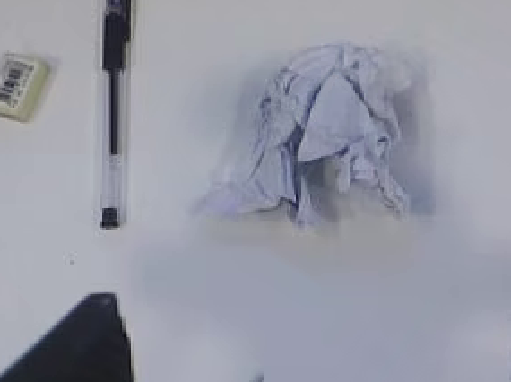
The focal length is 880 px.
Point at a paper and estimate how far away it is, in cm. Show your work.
Position in the image: (327, 110)
Edges: (304, 225), (307, 51)
Size in the image = sqrt((307 - 304)**2 + (225 - 51)**2) = 174 px
Actual size ~ 7.9 cm
Distance from the camera = focal length * actual size / size in the image = 880 * 7.9 / 174 = 40.0 cm
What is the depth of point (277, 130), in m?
0.39
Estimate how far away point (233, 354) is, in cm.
39.3
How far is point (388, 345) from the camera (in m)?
0.38
